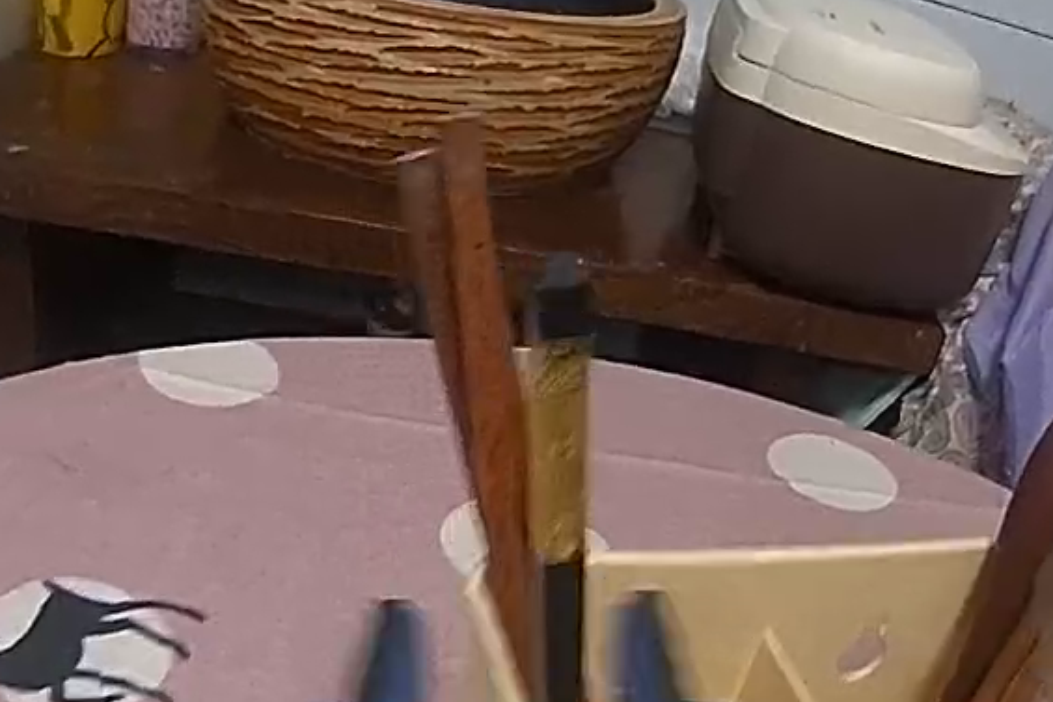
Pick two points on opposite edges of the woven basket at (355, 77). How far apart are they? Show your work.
Real size ≈ 33.8 cm
Edges: (207, 31), (662, 92)
Size in pixels = sqrt((662 - 207)^2 + (92 - 31)^2) = 459 px
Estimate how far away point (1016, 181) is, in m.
0.732
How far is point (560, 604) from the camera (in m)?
0.157
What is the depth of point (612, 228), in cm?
81.7
